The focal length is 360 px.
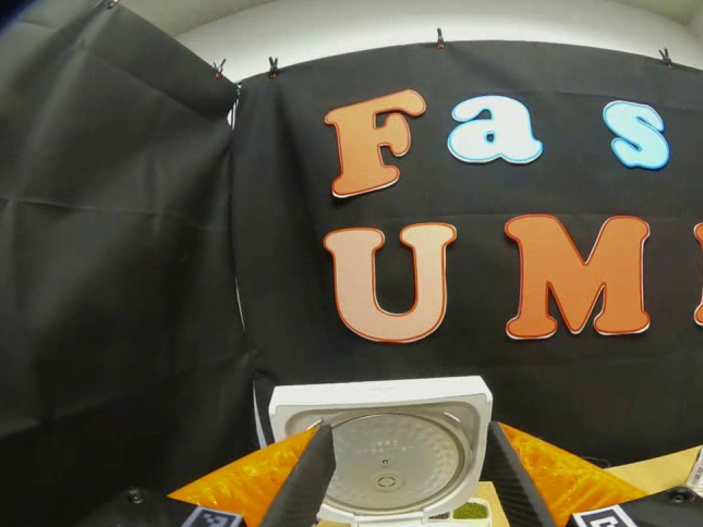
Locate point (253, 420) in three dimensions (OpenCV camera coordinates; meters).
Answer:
(-0.319, 0.533, 0.940)

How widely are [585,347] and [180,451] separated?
3.236 ft

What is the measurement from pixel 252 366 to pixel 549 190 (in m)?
0.977

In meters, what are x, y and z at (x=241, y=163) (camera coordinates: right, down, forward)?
(-0.357, -0.359, 1.034)

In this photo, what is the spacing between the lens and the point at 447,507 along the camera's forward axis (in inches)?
12.81

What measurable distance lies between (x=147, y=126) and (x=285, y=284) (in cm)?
61.5

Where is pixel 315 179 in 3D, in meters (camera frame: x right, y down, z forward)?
(-0.104, -0.264, 0.935)

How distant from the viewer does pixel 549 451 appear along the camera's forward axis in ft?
0.329

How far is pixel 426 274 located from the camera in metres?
0.795

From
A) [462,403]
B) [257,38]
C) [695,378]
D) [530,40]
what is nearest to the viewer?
[462,403]

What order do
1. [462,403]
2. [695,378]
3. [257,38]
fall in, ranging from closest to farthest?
1. [462,403]
2. [695,378]
3. [257,38]

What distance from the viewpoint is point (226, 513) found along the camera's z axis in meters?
0.070

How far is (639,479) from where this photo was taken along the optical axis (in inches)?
16.76

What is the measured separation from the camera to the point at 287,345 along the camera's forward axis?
95.0 cm

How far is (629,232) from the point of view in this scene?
61.9cm

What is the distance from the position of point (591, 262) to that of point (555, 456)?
725 millimetres

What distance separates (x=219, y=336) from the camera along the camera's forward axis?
880 millimetres

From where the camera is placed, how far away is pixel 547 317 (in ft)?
2.219

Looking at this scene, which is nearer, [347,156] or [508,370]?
[508,370]

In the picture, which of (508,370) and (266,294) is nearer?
(508,370)

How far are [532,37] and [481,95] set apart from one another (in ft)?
1.208

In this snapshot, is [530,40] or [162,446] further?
[530,40]

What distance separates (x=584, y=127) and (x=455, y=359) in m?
0.751
